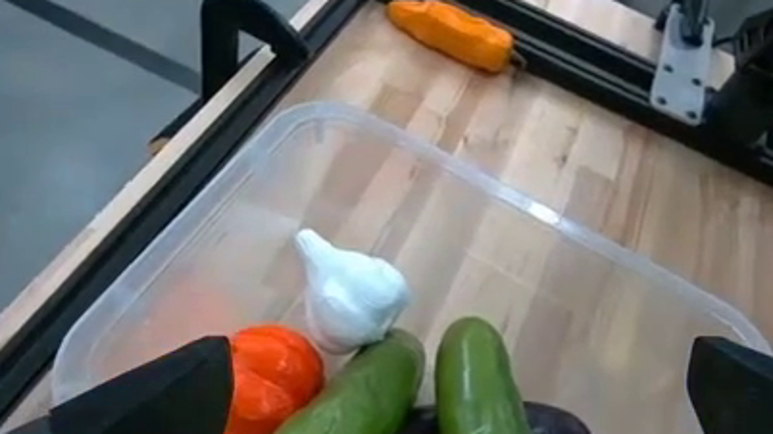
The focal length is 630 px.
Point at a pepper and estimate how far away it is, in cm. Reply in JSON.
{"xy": [435, 22], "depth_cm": 55.8}
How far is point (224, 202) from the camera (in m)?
0.26
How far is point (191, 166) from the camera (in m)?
0.43
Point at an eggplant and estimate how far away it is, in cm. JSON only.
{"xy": [558, 429], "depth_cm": 34.9}
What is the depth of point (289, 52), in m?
0.49
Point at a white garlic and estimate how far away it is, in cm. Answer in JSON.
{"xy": [358, 296], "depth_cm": 31.1}
